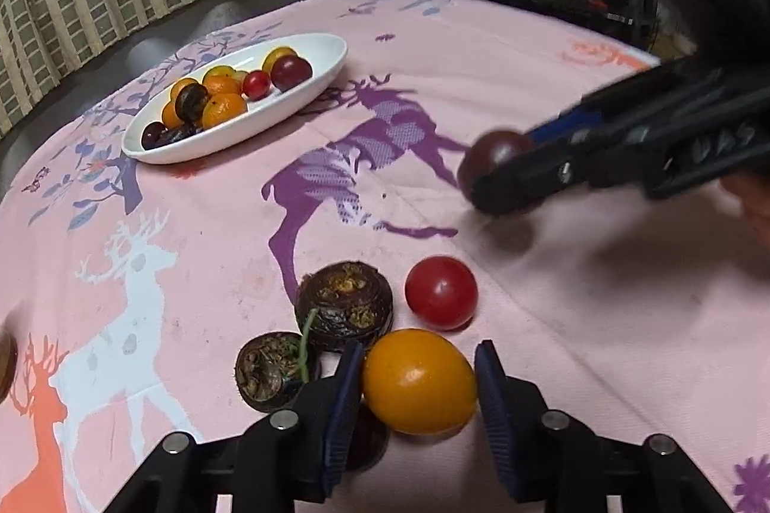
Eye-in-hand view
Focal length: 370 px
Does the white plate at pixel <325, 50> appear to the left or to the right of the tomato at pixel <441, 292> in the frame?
left

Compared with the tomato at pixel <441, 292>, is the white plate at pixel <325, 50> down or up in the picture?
up

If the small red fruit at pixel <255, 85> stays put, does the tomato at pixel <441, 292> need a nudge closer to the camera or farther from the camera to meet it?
farther

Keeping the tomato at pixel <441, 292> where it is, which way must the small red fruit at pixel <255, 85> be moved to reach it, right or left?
right

